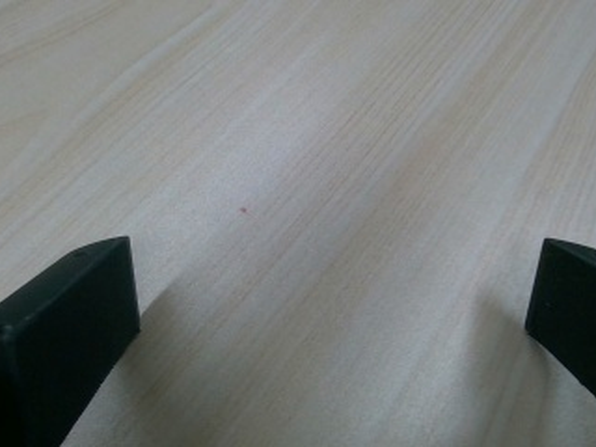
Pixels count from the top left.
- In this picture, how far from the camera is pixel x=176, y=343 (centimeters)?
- Looks like 9.6 centimeters.
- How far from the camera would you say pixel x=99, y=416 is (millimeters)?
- 89 millimeters from the camera.
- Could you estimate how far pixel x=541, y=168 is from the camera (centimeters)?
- Approximately 12.4 centimeters.
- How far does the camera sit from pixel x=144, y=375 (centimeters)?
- It's about 9.3 centimeters away.
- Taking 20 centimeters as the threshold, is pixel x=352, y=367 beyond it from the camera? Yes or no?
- No.
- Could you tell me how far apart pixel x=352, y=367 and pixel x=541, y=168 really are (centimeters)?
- Somewhere around 8.5 centimeters.
